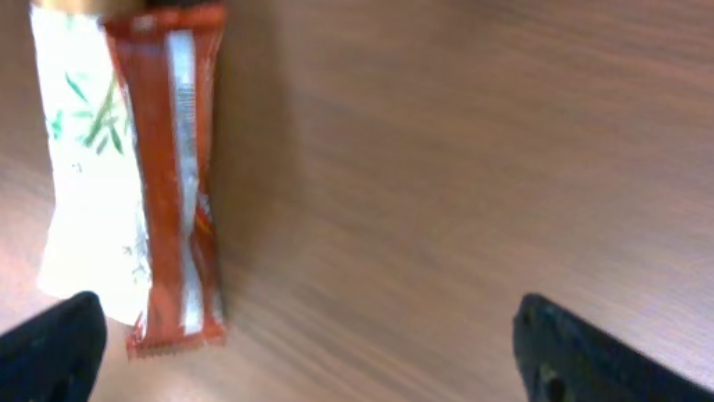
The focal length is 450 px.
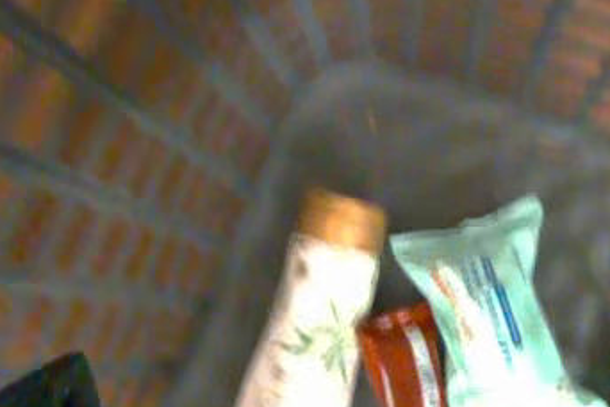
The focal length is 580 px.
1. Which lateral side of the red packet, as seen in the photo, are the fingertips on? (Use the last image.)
left
